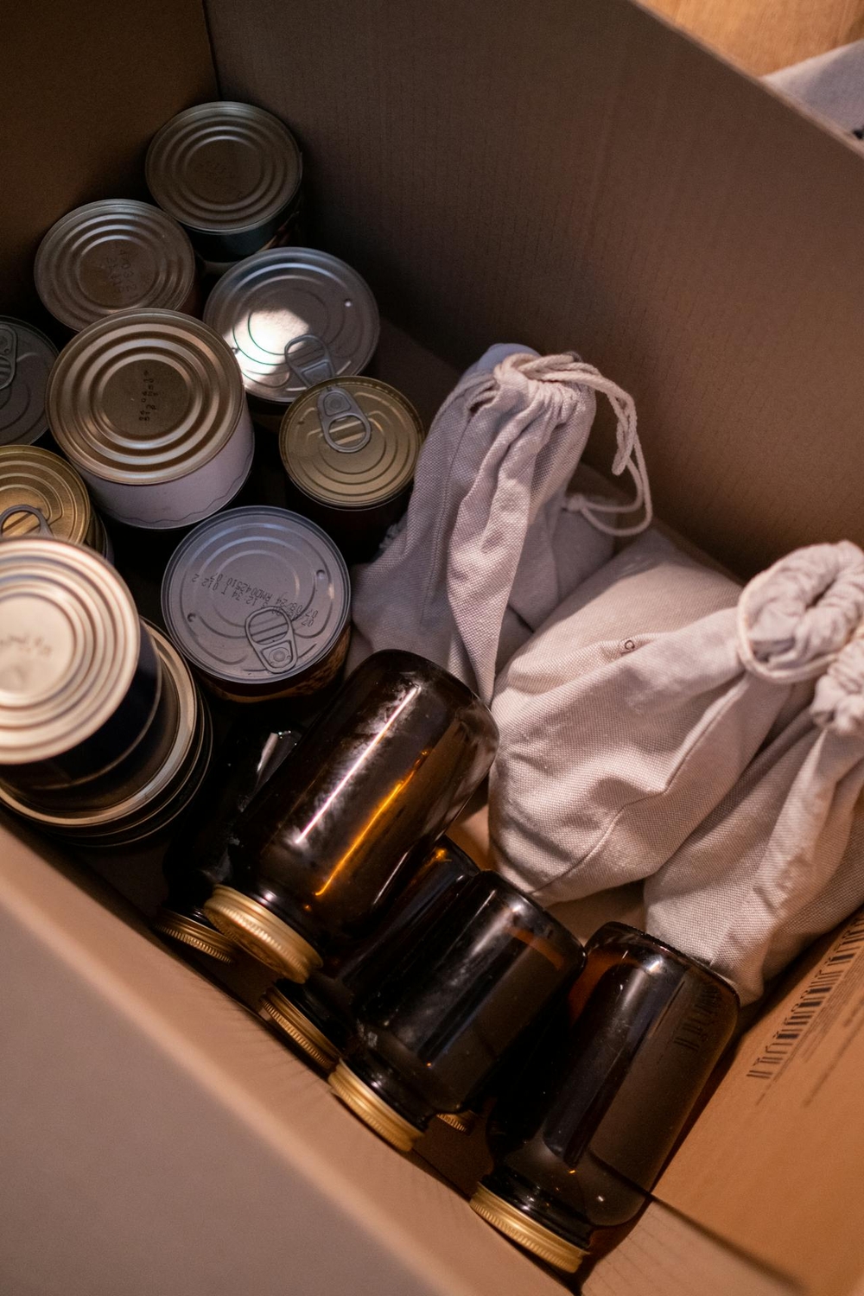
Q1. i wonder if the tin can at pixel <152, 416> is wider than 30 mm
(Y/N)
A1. Y

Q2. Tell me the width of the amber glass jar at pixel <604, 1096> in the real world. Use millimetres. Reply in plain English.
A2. Measured across, the amber glass jar at pixel <604, 1096> comes to 64 mm.

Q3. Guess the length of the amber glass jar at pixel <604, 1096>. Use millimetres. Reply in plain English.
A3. The longest measurement of the amber glass jar at pixel <604, 1096> is around 129 mm.

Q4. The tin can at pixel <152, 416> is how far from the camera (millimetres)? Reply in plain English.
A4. Seen from the camera, the tin can at pixel <152, 416> lies at a depth of 552 mm.

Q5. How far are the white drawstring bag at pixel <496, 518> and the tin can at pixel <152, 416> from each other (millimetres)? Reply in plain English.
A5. The white drawstring bag at pixel <496, 518> and the tin can at pixel <152, 416> are 151 mm apart.

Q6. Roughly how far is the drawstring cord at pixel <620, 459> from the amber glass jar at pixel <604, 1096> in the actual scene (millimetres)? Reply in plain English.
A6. The vector from the drawstring cord at pixel <620, 459> to the amber glass jar at pixel <604, 1096> has a length of 264 mm.

